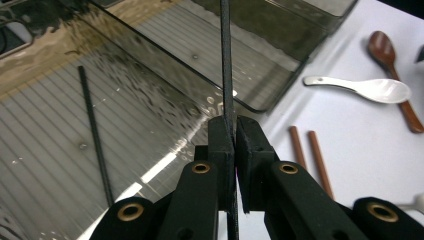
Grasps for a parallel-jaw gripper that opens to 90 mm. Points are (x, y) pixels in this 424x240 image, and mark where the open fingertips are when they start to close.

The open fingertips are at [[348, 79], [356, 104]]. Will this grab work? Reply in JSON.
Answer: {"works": true}

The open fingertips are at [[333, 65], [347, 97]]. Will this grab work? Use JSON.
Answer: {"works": false, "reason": "blocked"}

